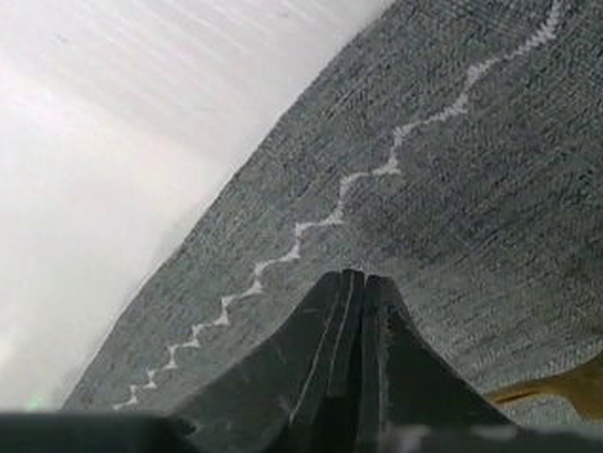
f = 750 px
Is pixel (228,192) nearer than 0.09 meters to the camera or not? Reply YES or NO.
NO
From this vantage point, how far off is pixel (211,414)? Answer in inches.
3.1 inches
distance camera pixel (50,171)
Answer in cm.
20.3 centimeters
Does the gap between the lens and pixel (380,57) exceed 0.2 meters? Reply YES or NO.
NO
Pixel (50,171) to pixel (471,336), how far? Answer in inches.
4.6 inches
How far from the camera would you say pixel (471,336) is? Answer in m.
0.183 meters
